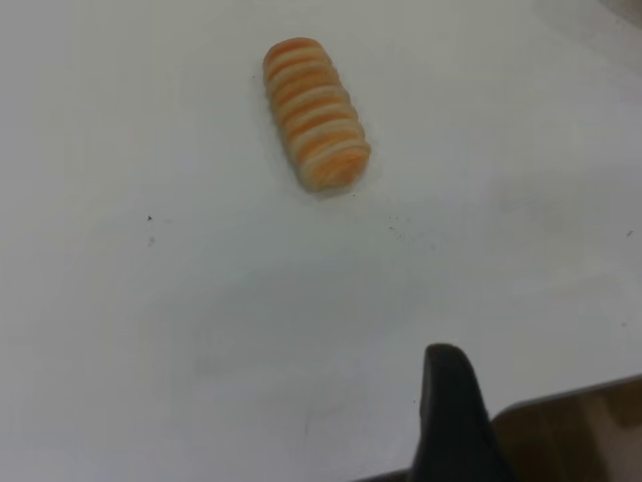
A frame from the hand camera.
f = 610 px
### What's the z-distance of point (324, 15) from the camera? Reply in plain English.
The depth is 55.9 centimetres.

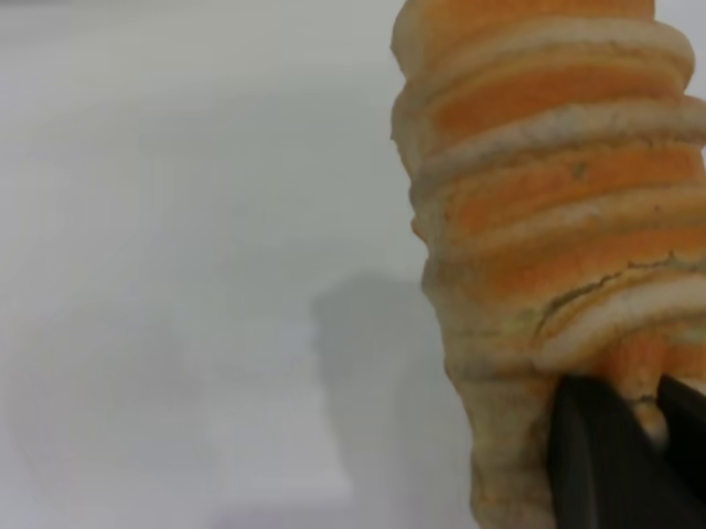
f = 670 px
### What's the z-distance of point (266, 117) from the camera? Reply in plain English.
The depth is 28.5 centimetres.

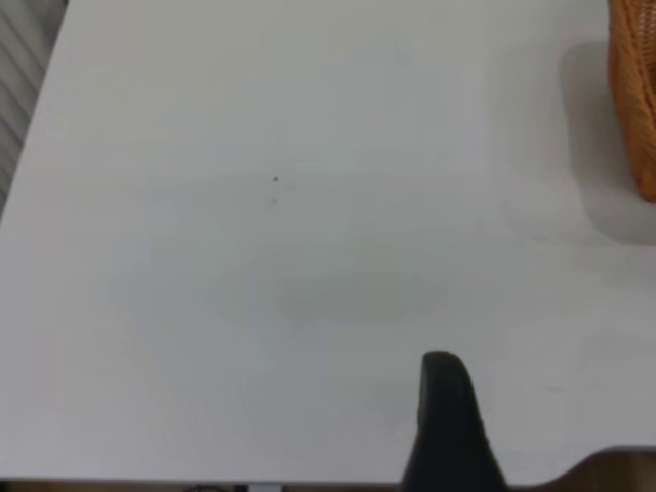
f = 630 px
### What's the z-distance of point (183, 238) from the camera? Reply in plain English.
The depth is 44.3 centimetres.

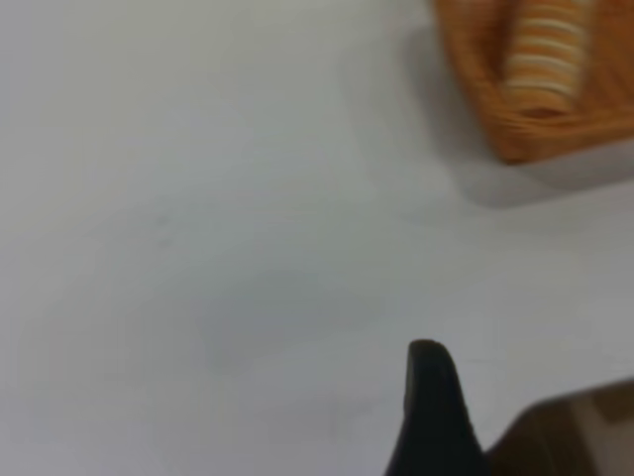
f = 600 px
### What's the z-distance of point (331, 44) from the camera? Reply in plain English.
The depth is 54.3 centimetres.

